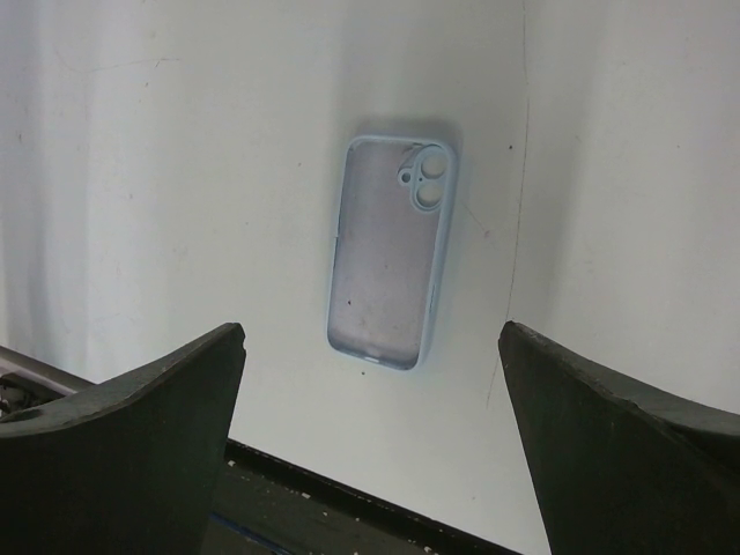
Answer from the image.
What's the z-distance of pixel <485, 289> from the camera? approximately 0.282 metres
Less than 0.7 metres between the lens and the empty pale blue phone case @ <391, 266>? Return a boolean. true
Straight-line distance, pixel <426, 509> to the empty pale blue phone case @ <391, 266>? approximately 0.174 metres
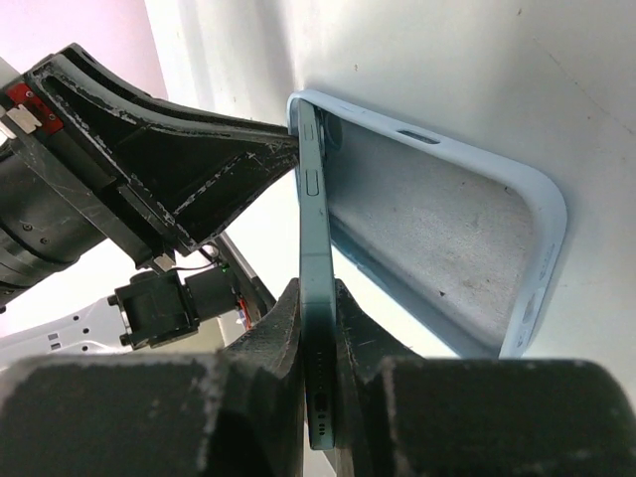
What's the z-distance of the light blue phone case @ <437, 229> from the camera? approximately 0.149 metres
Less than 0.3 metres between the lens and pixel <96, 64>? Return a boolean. true
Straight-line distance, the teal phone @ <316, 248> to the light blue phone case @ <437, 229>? approximately 0.054 metres
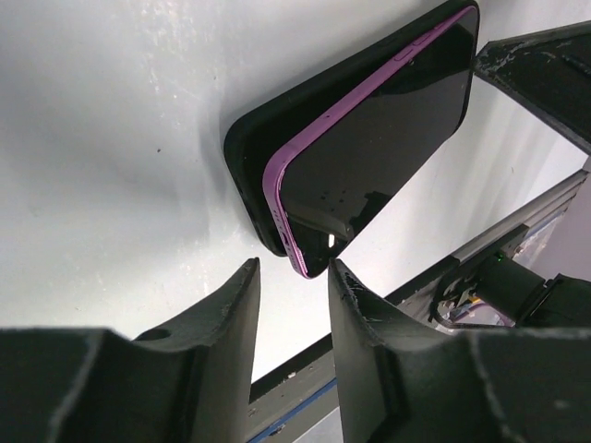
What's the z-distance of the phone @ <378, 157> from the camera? approximately 0.169 metres
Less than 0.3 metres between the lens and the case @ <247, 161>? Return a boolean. true
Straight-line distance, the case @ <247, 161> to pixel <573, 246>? approximately 0.734 metres
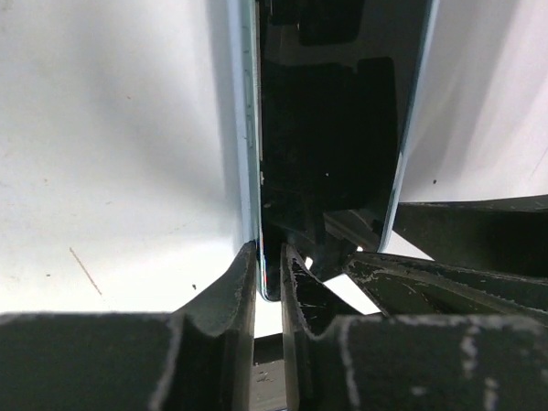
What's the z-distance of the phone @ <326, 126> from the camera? approximately 0.133 metres
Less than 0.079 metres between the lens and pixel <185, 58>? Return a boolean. false
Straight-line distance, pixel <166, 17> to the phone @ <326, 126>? approximately 0.064 metres
